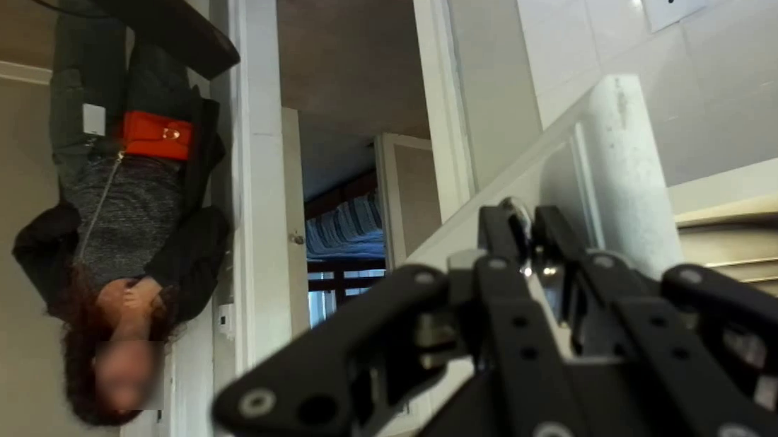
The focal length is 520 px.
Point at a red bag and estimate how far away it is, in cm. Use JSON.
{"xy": [157, 135], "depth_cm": 151.6}
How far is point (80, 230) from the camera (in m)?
1.449
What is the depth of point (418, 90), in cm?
358.0
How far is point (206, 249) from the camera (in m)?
1.549
